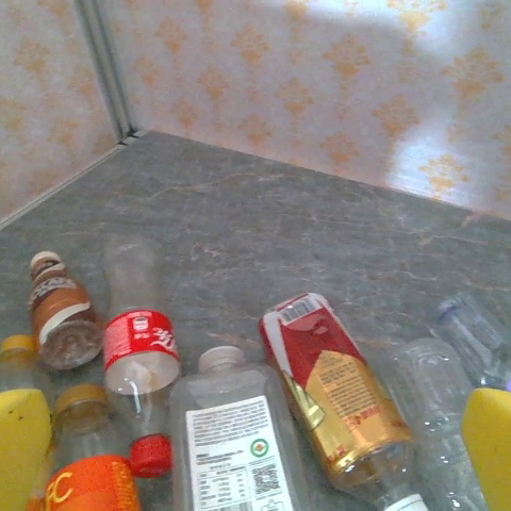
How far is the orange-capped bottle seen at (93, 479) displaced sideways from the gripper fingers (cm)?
left: 10.5

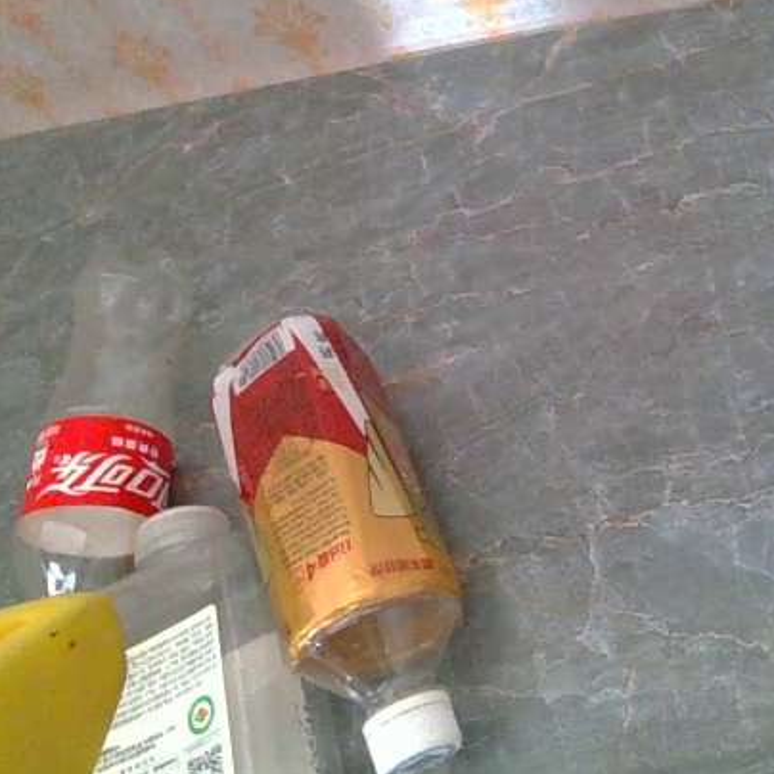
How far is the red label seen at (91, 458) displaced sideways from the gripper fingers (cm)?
left: 18.2

